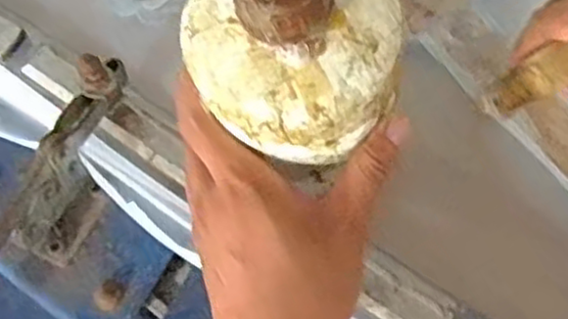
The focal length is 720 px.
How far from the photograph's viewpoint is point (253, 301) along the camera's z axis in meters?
0.324

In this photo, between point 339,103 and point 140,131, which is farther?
point 140,131

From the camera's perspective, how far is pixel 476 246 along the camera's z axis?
43.8 cm

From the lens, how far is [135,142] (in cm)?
45.2

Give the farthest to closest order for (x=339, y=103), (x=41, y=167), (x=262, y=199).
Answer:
(x=41, y=167) → (x=262, y=199) → (x=339, y=103)

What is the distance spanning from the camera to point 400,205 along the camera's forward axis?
447mm

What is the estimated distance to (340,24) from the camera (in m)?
0.295

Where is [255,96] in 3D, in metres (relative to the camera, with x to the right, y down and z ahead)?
(-0.012, -0.026, 0.297)

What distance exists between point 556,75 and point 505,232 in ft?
0.410

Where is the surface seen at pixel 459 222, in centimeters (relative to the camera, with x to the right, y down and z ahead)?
(10.9, 3.9, 44.1)

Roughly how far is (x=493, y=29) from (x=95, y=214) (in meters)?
0.278

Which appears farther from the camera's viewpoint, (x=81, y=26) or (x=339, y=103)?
(x=81, y=26)

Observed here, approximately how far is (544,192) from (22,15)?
364mm

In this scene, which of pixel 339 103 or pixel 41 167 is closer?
pixel 339 103

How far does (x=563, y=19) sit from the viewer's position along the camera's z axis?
33.8cm

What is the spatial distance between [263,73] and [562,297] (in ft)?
0.800

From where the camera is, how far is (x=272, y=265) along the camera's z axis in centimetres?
32.4

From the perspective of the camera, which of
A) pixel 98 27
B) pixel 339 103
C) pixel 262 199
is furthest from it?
pixel 98 27

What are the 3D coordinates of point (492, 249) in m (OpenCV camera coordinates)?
(0.127, 0.055, 0.436)

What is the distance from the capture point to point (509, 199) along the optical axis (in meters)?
0.432

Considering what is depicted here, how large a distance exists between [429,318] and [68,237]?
21.8cm

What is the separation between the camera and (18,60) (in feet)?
1.592
